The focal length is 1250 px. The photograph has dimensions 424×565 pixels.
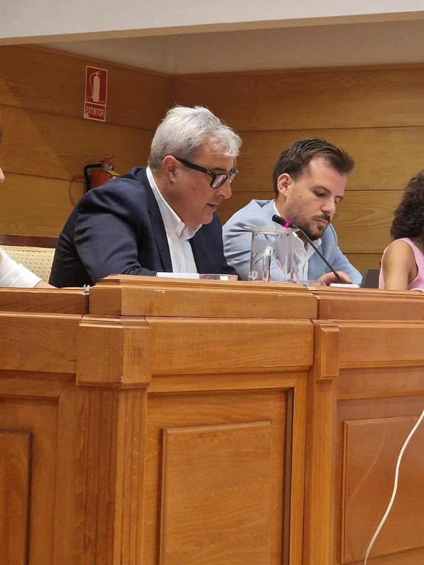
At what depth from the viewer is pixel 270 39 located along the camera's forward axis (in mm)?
6627

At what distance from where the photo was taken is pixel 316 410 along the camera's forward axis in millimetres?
2273

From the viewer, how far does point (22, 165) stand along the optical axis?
6.08 meters

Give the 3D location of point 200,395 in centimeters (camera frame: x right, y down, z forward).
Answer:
(-2, 18, 207)

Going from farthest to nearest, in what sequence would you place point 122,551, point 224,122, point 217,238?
point 224,122 → point 217,238 → point 122,551

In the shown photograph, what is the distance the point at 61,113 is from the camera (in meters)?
6.28

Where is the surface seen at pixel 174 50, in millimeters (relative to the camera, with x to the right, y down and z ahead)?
(-212, -1294, 6929)

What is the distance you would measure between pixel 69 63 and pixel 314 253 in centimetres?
295

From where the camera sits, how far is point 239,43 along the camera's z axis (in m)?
6.71

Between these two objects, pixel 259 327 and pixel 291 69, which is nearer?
pixel 259 327

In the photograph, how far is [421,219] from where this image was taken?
11.4ft

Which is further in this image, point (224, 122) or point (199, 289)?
point (224, 122)

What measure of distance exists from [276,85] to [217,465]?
4.79 metres

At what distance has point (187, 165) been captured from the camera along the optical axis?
2.78 m

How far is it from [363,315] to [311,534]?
445 millimetres

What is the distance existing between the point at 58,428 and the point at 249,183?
16.0 ft

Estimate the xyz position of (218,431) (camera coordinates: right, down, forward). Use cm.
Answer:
(1, 25, 209)

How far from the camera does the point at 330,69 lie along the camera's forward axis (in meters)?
6.50

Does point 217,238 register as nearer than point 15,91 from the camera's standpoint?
Yes

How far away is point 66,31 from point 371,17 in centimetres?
146

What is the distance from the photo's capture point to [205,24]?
17.2ft

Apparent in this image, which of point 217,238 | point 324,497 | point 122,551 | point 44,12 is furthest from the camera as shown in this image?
point 44,12

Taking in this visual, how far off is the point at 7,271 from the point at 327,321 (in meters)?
0.90
